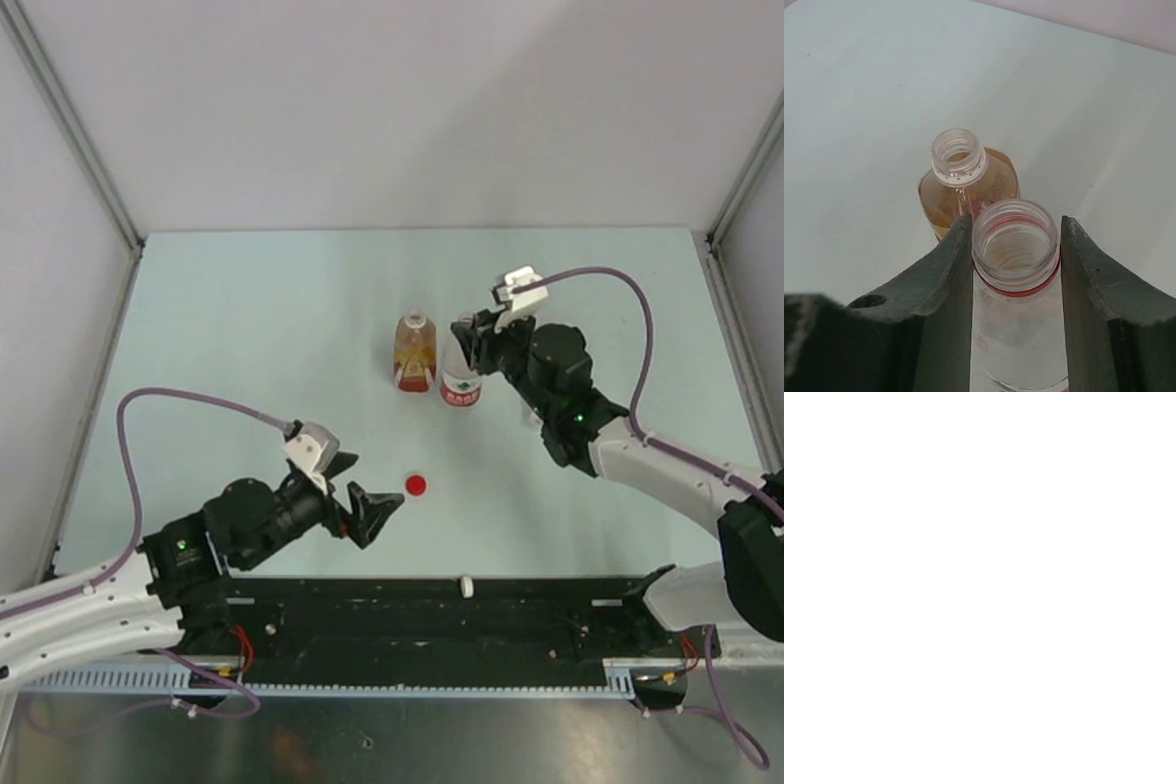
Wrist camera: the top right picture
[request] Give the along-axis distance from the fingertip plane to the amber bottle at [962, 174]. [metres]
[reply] 0.062 metres
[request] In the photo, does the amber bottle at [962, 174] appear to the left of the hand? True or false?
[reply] True
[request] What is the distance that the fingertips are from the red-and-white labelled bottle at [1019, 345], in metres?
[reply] 0.052 metres
